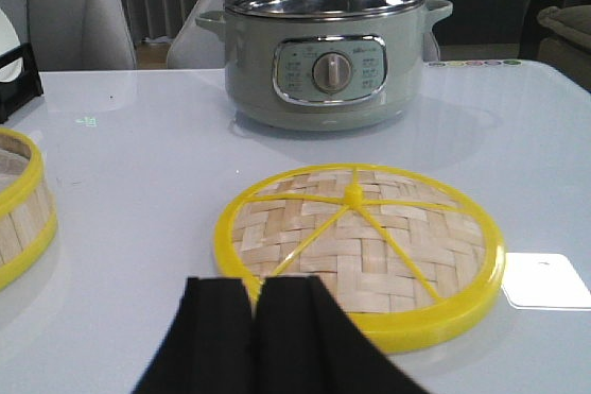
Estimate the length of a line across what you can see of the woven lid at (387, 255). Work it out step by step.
True span ~ 21.2 cm
Edges: (238, 197), (493, 297)
Span in pixels = sqrt((493 - 238)**2 + (297 - 197)**2) = 274 px
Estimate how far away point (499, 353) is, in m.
0.320
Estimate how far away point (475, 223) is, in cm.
40.3
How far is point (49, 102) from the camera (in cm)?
77.2
